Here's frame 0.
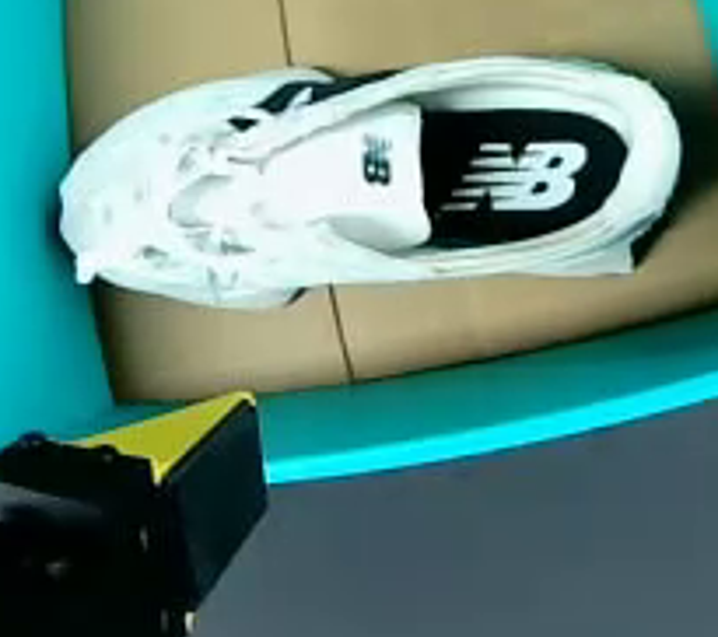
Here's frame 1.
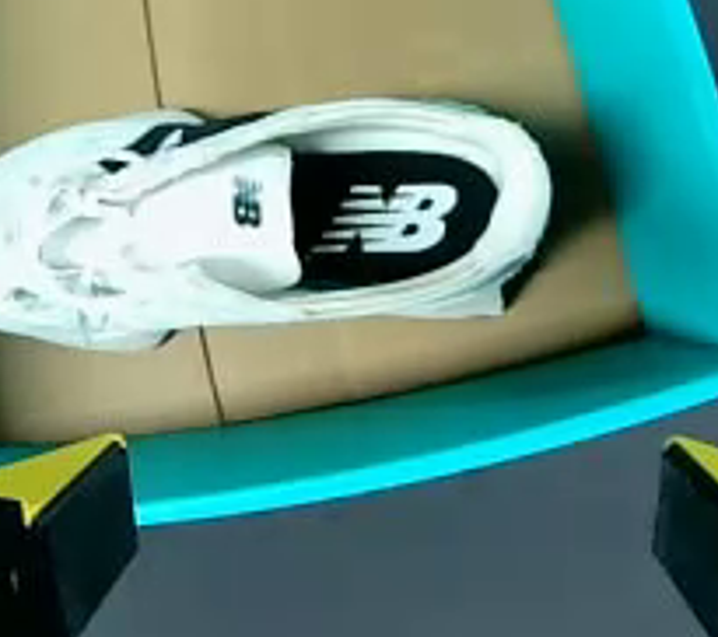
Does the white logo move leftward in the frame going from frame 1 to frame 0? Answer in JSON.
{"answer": "no"}
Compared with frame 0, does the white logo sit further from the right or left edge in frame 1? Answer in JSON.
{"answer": "right"}
